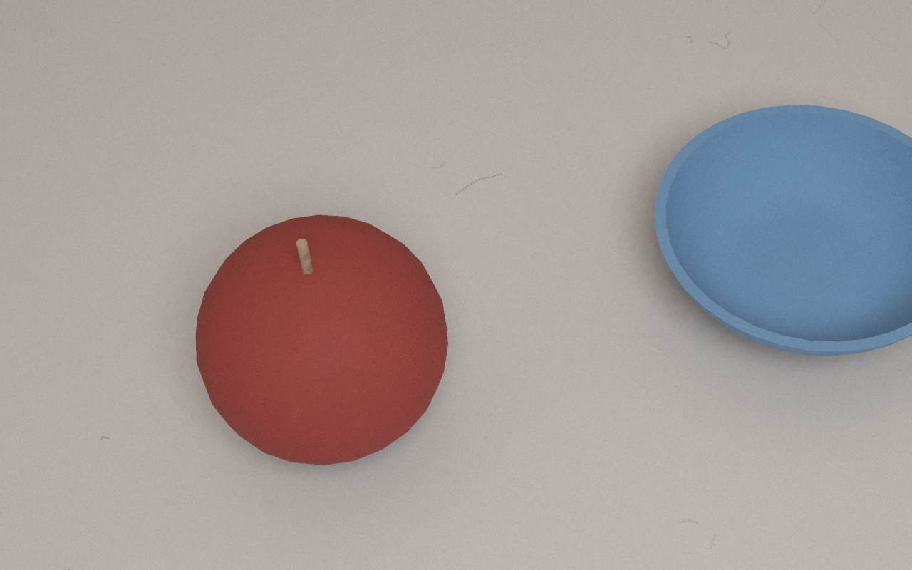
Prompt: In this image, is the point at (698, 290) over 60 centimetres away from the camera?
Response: No.

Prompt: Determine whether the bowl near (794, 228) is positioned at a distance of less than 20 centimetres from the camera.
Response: No.

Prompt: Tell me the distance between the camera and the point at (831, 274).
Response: 38.4 centimetres.

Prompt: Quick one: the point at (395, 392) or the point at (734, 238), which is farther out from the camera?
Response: The point at (734, 238).

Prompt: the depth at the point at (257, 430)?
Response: 33.1 centimetres.

